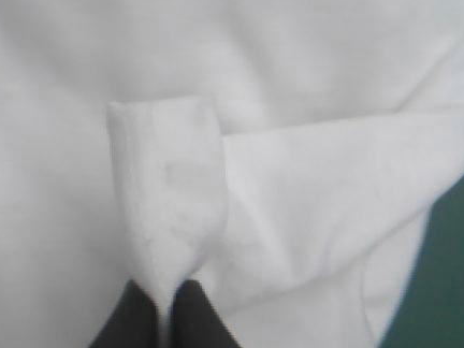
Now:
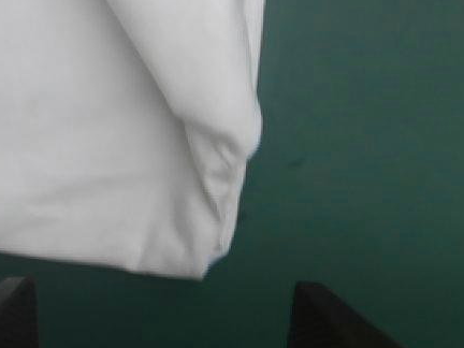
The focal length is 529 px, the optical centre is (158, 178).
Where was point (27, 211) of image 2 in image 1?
out of view
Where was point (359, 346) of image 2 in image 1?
on the gripper
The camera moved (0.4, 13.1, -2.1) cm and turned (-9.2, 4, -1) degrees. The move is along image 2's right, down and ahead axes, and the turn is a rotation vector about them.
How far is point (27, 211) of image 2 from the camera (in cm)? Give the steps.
In image 1: out of view, so can't triangulate
Estimated depth ≈ 22.5 cm
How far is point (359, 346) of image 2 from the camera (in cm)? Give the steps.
In image 1: it moves with the camera, so can't triangulate
Estimated depth ≈ 9.0 cm
